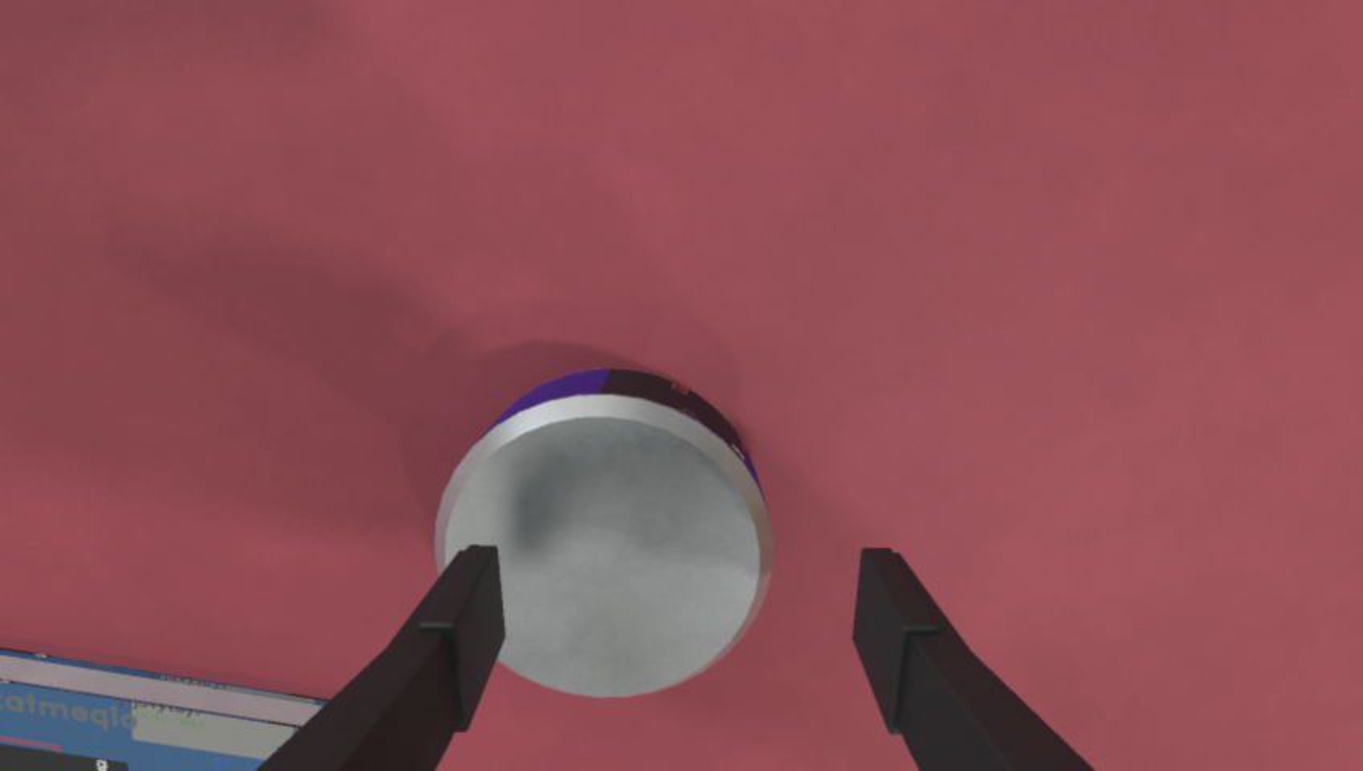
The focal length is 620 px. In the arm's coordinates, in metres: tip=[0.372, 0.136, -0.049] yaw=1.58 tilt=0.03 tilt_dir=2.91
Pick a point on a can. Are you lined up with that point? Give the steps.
Can: pixel (614, 532)
Spot straight below the gripper: (679, 553)
Gap right in the image: about -0.016 m
Gap up in the image: about 0.005 m
Image right, in the arm's axes = (cos(yaw), sin(yaw)) = (cos(1.58), sin(1.58)) = (-0.009, 1.000)
Image up, in the arm's axes = (-sin(yaw), cos(yaw)) = (-1.000, -0.009)
Move = gap right * image right + gap up * image up = -0.016 * (-0.009, 1.000) + 0.005 * (-1.000, -0.009) = (-0.005, -0.016) m
Goal = tip + move = (0.372, 0.136) + (-0.005, -0.016) = (0.367, 0.120) m
Distance to move = sqrt((-0.005)^2 + (-0.016)^2) = 0.017 m
Lined up (within 0.02 m)? 0.017 < 0.02, so yes
